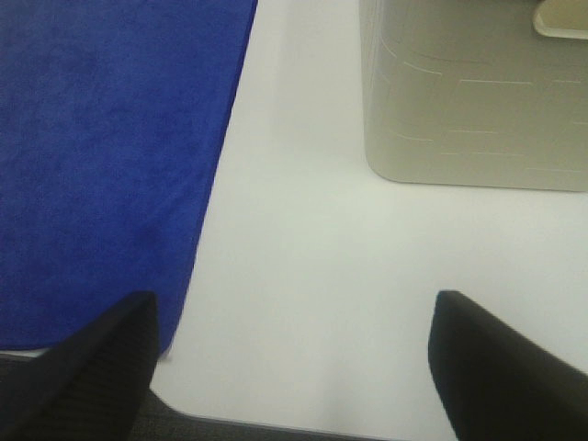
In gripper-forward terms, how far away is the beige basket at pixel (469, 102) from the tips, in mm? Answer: Approx. 210 millimetres
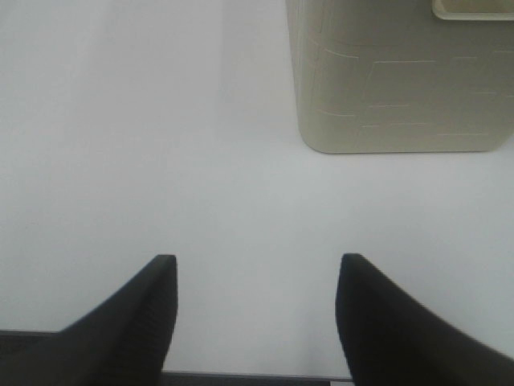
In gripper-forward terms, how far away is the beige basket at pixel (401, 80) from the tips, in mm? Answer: Approx. 216 millimetres
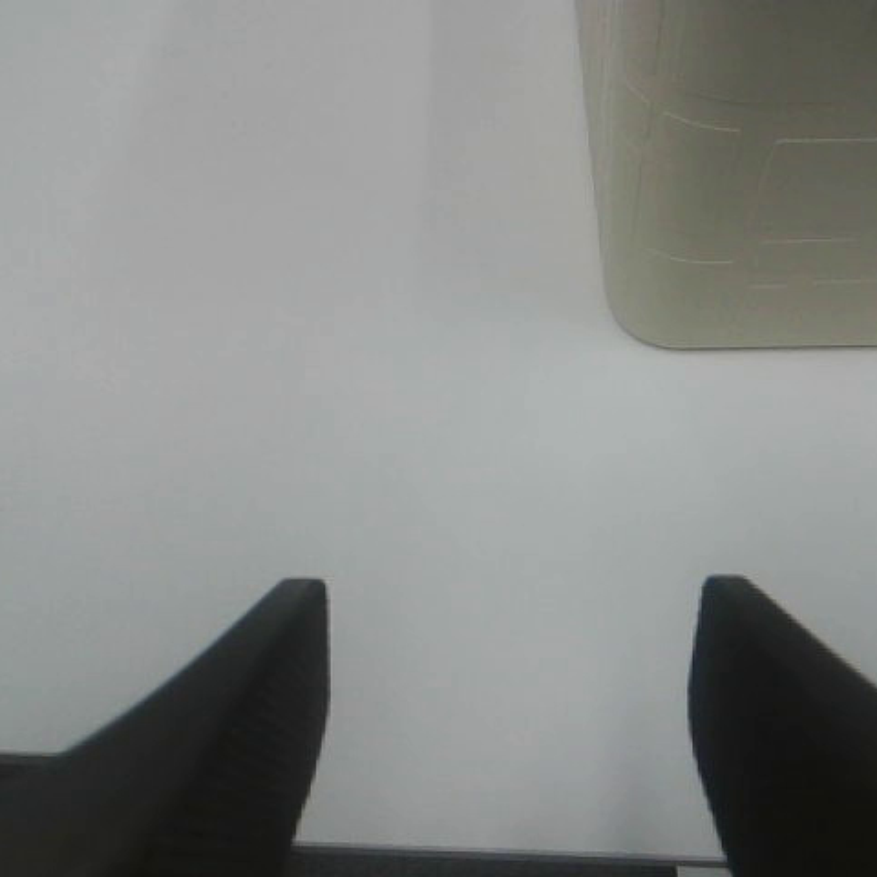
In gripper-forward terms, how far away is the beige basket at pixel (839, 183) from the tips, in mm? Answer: Approx. 216 millimetres
